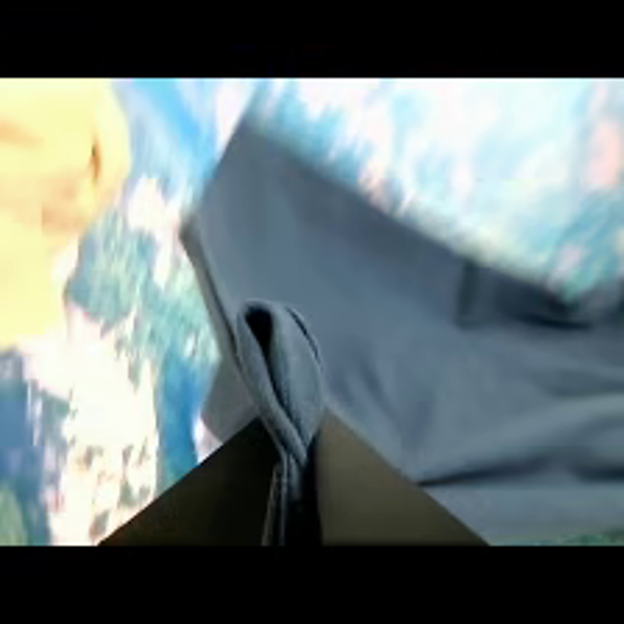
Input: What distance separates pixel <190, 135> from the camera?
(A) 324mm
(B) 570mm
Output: B
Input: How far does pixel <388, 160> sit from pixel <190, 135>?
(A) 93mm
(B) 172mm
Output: B
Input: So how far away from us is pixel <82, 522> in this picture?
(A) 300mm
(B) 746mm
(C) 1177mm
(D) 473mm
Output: D
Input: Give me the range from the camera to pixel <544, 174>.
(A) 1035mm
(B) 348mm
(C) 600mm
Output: C
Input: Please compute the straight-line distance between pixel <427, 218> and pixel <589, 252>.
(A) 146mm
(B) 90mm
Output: A
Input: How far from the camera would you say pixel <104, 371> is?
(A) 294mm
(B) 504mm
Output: B
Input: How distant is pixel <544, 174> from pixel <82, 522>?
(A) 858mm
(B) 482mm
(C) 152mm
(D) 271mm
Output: B
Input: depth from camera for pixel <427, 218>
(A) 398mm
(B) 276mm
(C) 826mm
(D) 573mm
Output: D
